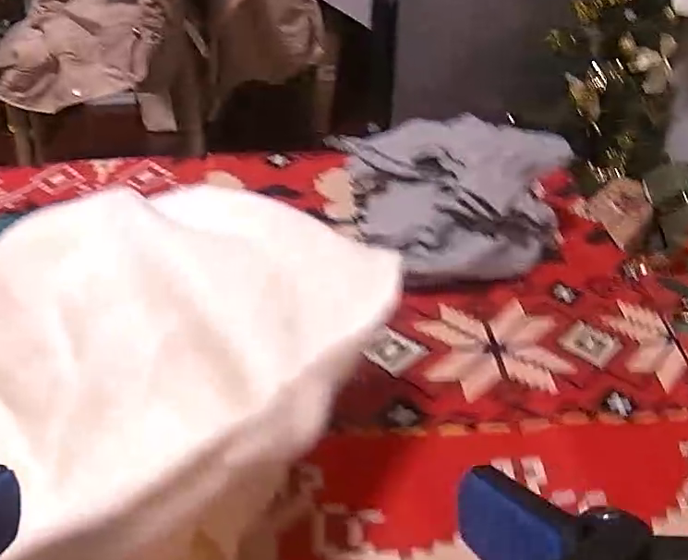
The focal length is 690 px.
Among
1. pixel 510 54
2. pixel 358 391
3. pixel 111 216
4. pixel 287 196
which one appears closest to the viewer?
pixel 111 216

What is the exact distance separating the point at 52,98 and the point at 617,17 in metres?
1.12

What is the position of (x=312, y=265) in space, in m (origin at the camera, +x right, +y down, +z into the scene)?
(-0.014, -0.006, 0.301)

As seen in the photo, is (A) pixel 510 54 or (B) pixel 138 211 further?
(A) pixel 510 54

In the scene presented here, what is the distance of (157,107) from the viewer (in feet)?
5.95

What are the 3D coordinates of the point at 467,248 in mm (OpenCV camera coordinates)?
(82, -21, 450)

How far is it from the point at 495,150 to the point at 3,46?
1.10 meters

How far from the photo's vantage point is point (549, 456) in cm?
33.9

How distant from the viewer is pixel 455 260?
445mm

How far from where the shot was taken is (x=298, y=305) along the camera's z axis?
0.28 metres

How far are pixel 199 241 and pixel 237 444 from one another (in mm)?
96

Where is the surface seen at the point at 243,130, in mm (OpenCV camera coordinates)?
(-258, -393, 1764)

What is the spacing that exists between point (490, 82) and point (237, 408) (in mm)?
1575

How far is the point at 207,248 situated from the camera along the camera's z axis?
291mm

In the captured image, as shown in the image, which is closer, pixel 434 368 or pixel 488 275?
pixel 434 368

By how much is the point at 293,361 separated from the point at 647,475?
0.672 feet

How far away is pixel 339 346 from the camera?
270 millimetres

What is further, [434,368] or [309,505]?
[434,368]

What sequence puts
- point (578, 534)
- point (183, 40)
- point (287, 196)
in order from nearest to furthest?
1. point (578, 534)
2. point (287, 196)
3. point (183, 40)

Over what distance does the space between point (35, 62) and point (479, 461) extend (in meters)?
1.02

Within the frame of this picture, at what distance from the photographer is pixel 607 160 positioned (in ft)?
4.67

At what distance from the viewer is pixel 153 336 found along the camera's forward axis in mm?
269

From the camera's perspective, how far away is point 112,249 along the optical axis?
0.29 metres
